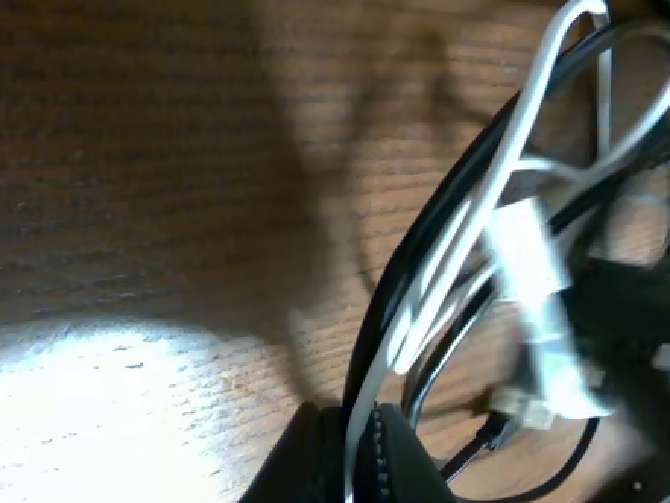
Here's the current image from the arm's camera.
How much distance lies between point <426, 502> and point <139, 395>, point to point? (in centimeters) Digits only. 6.1
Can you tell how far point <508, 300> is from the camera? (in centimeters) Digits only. 14.8
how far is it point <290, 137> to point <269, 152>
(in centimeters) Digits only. 0.5
